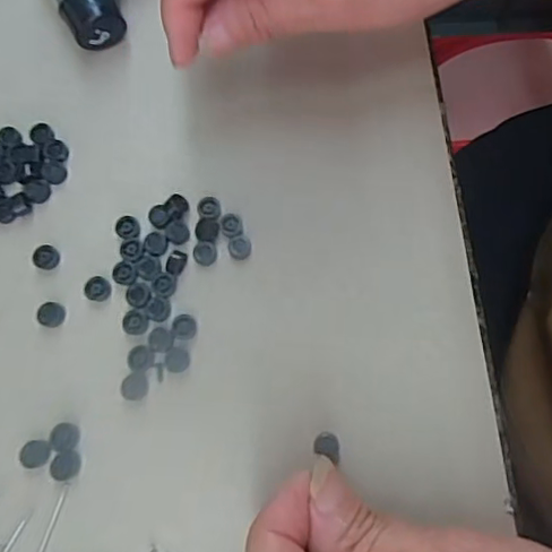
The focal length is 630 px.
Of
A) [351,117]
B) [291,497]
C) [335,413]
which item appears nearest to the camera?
[291,497]

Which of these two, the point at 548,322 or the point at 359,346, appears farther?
the point at 548,322

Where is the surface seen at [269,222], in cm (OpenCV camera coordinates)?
(-0.2, -2.3, 25.8)

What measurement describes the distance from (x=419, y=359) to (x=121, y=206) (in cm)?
13.2

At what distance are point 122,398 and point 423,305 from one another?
116 mm

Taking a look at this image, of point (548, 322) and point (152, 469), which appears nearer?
point (152, 469)

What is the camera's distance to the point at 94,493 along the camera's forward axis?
0.247 meters

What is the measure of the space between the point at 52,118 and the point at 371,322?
0.520 ft

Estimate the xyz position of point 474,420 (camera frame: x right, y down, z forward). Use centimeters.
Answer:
(7.4, 5.1, 24.1)

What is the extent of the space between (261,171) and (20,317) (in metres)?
0.106

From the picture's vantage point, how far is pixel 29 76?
0.276m

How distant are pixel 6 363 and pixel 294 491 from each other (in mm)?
121

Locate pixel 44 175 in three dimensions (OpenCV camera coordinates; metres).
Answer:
(-0.093, -0.042, 0.265)

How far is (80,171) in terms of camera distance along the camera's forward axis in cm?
26.9

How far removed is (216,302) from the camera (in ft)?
0.829

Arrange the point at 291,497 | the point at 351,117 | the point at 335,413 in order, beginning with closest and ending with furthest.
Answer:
the point at 291,497 < the point at 335,413 < the point at 351,117

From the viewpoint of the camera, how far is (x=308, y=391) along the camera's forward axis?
246 mm

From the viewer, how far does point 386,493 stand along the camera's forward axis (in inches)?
9.32

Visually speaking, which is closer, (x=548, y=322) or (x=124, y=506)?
(x=124, y=506)

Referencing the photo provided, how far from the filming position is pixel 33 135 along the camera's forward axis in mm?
269

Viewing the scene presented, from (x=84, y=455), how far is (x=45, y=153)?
0.116 m

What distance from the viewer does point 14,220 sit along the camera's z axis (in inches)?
10.42

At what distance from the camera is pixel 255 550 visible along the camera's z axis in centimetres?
18.8
